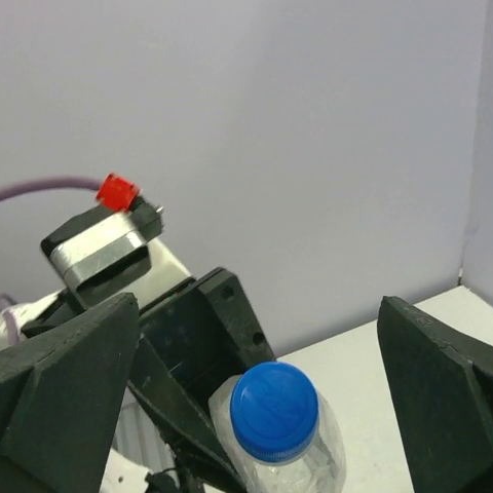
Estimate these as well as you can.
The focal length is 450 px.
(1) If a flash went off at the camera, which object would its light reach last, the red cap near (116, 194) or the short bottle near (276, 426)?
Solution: the red cap
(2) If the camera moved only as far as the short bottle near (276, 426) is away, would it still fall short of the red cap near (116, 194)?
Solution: yes
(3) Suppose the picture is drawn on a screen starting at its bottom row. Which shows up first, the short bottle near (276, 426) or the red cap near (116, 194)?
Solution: the short bottle
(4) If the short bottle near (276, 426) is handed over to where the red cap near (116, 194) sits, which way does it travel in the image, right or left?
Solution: left
